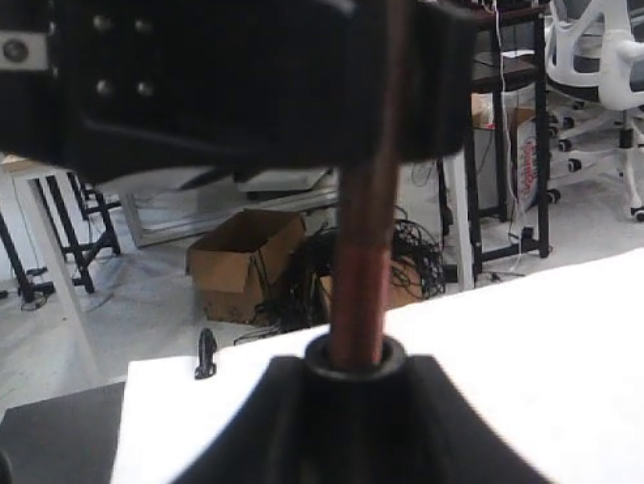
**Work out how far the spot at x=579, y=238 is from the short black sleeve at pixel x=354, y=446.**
218.9 centimeters

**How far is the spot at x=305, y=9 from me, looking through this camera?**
8.5 centimeters

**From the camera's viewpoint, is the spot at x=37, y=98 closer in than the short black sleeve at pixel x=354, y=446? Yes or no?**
no

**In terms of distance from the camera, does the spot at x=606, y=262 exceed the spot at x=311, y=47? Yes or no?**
yes

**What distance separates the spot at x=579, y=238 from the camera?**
211.9 centimeters

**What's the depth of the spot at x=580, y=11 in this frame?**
199.7 centimeters

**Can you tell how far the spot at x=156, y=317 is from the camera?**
217.4 centimeters

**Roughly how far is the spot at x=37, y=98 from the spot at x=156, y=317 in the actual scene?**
212.5 centimeters

